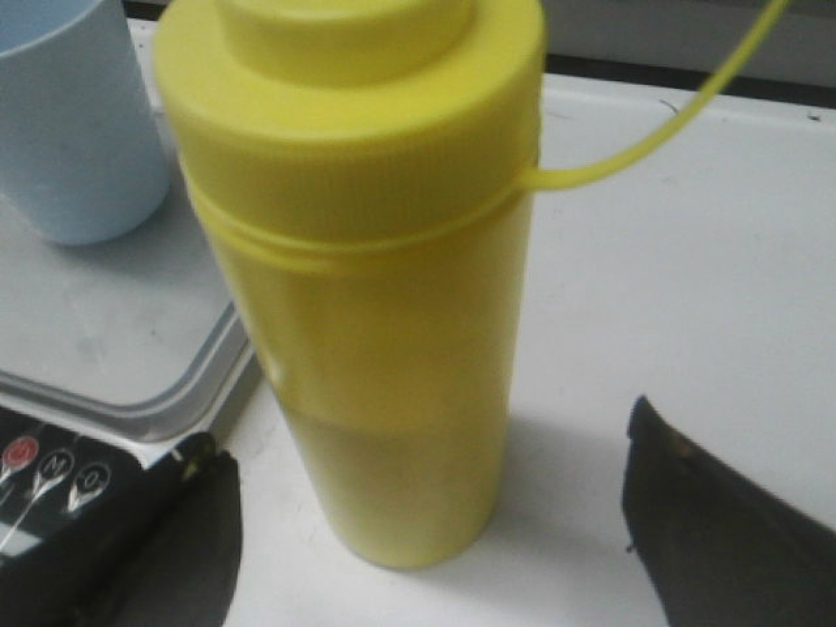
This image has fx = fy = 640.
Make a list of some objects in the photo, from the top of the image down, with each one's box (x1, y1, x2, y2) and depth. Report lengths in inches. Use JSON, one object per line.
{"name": "light blue cup", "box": [0, 0, 170, 244], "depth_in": 8.5}
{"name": "yellow squeeze bottle", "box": [155, 0, 675, 568], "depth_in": 3.4}
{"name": "metal tray", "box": [0, 20, 251, 442], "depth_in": 8.9}

